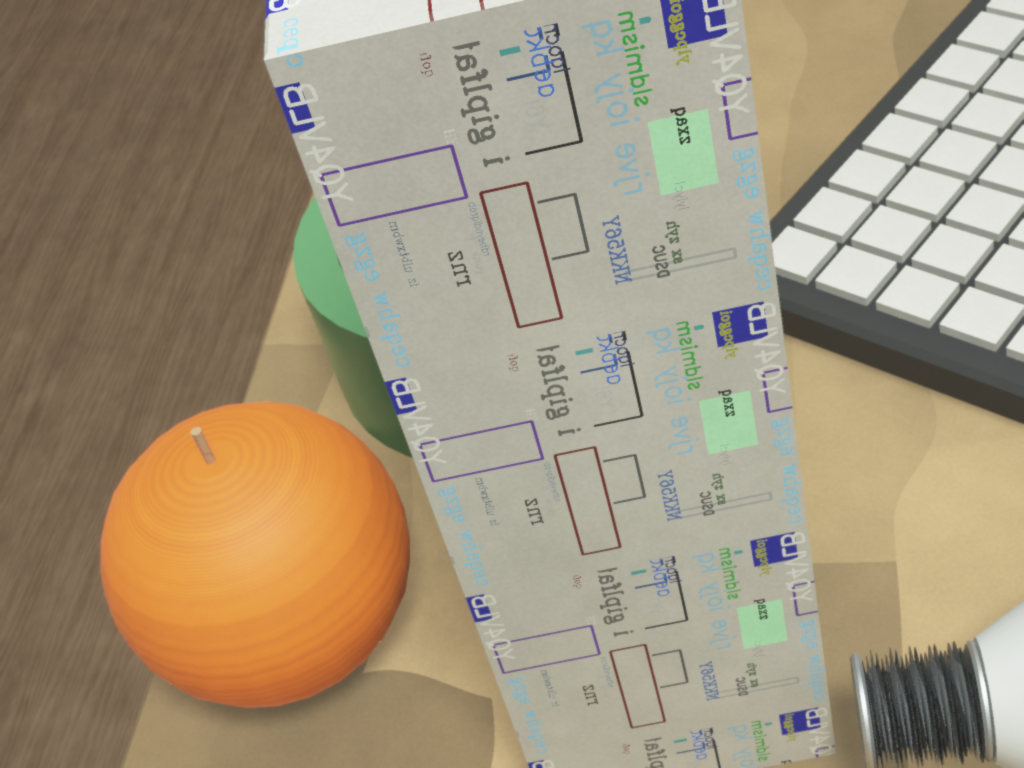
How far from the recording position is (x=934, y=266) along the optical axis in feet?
1.475

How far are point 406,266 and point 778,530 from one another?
98 millimetres

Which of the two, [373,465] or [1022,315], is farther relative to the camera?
[1022,315]

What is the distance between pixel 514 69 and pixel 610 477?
0.090 meters

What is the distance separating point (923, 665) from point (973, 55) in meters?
0.240

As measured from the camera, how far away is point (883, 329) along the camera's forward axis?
0.441 m

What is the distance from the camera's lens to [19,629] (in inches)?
63.26

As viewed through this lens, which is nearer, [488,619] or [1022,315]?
[488,619]

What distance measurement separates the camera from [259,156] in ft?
6.817

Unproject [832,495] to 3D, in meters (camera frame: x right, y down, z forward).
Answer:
(0.082, 0.029, 0.424)

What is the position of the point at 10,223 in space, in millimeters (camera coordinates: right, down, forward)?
(-636, -203, 2088)

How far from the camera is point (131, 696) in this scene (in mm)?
1521

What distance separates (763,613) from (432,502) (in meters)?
0.077

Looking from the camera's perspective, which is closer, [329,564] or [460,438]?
[460,438]

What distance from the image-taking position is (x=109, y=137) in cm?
217.9

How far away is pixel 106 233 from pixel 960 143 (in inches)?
65.99

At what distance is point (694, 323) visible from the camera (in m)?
0.275

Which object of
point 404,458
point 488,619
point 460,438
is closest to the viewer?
point 460,438

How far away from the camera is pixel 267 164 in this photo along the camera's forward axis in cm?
206.2

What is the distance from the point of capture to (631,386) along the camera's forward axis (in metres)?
0.284

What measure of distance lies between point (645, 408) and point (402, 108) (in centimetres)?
7.6

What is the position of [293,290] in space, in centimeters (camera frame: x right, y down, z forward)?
(-7.0, -3.0, 52.6)

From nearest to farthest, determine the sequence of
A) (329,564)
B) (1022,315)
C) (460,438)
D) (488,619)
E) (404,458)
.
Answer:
(460,438), (488,619), (329,564), (1022,315), (404,458)
